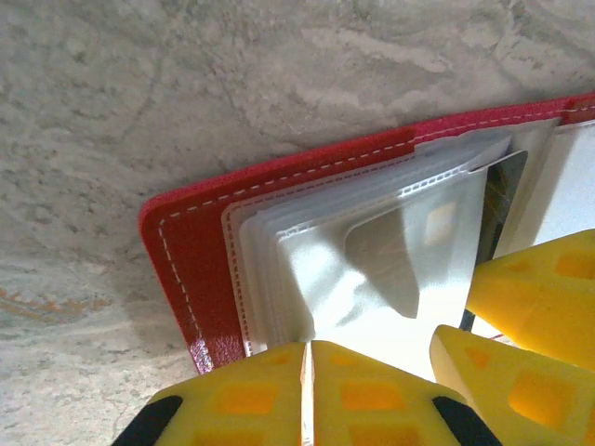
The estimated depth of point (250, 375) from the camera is 7.1 cm.
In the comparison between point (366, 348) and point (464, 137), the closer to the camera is point (464, 137).
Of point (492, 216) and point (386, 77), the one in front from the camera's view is point (386, 77).
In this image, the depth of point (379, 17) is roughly 6.4 cm.
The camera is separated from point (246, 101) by 6.4 cm.
